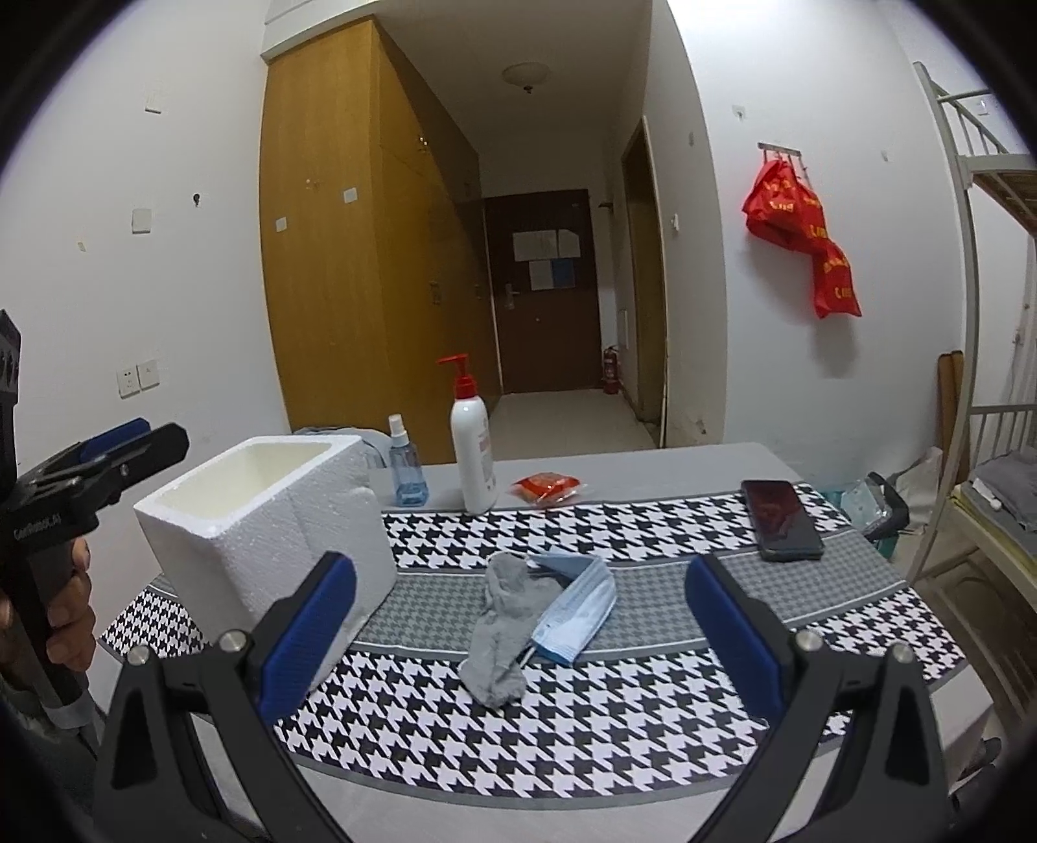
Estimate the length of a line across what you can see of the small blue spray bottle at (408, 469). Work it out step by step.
Real span ≈ 13.0 cm
Endpoints: (399, 414), (414, 506)
Span in pixels = sqrt((414 - 399)^2 + (506 - 414)^2) = 93 px
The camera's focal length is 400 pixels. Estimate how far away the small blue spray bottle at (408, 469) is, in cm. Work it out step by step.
Distance from the camera = focal length * real span / span in pixels = 400 * 13.0 / 93 = 55.9 cm
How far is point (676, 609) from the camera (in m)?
0.31
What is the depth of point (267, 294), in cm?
142.5
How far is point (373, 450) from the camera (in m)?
1.47
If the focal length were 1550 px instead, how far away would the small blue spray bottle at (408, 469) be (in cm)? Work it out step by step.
Distance from the camera = focal length * real span / span in pixels = 1550 * 13.0 / 93 = 216.7 cm
